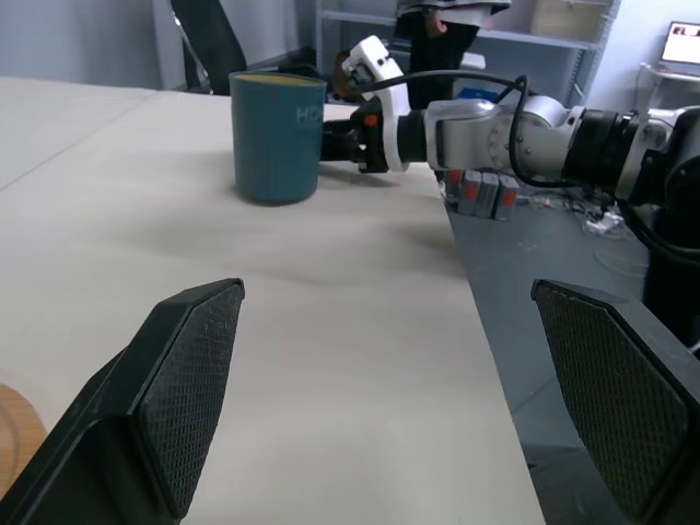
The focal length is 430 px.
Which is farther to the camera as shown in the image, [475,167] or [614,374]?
[475,167]

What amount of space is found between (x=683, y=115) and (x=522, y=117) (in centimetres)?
10.7

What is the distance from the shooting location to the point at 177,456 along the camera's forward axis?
66 mm

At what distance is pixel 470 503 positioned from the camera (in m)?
0.182

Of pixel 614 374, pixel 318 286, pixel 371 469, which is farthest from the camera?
pixel 318 286

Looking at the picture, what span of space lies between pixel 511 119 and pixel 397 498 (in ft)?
0.997

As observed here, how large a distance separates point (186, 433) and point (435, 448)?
0.160 m

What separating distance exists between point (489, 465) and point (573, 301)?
143mm

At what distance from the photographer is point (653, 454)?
0.062 m

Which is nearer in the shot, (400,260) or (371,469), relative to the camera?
(371,469)

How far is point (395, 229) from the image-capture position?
37.4 cm

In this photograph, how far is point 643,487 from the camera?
6.3 cm

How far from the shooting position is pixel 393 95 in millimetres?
399

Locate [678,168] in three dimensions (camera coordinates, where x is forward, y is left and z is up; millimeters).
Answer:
(286, -221, 64)

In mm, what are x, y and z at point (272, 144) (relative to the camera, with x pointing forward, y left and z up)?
(354, 63, 98)

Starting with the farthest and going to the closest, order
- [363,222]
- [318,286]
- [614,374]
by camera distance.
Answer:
[363,222] → [318,286] → [614,374]

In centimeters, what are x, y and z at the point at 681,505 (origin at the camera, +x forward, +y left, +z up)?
(6.4, -5.0, -3.7)

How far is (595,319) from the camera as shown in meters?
0.077

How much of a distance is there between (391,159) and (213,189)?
6.77 inches

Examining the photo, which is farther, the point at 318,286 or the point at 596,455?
the point at 318,286

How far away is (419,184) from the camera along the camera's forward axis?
46.1 cm

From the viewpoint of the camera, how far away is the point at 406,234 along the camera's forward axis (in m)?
0.368

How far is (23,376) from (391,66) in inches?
14.50
